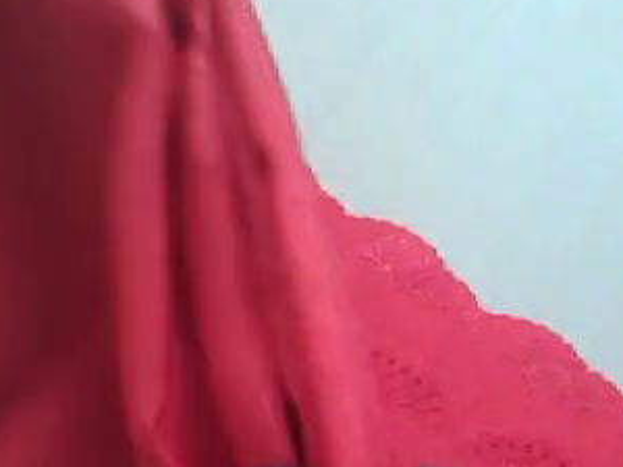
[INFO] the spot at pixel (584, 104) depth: 22.6 centimetres
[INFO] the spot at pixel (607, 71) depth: 22.8 centimetres
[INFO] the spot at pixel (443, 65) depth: 23.6 centimetres
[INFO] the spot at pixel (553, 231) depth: 21.6 centimetres
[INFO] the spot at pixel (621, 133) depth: 22.2 centimetres
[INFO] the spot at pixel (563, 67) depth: 23.1 centimetres
